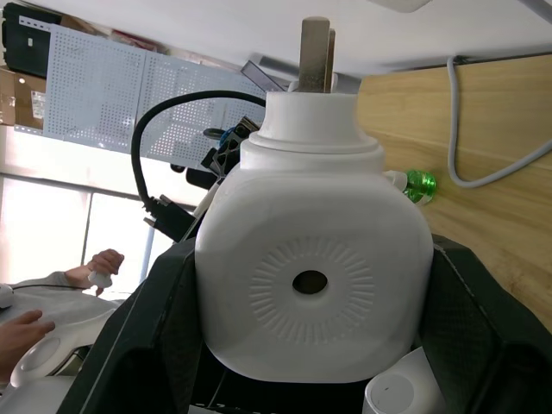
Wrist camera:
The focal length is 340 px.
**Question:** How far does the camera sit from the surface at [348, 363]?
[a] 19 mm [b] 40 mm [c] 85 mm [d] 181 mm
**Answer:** [c] 85 mm

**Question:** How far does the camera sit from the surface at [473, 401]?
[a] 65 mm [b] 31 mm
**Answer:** [a] 65 mm

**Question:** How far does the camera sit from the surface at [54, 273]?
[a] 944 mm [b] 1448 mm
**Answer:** [a] 944 mm

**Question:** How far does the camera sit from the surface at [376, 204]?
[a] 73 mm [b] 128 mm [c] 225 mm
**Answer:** [a] 73 mm

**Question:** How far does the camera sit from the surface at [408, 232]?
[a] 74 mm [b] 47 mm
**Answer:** [a] 74 mm

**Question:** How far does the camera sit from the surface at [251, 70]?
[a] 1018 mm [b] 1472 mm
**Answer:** [a] 1018 mm

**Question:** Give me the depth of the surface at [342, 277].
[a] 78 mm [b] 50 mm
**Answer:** [a] 78 mm

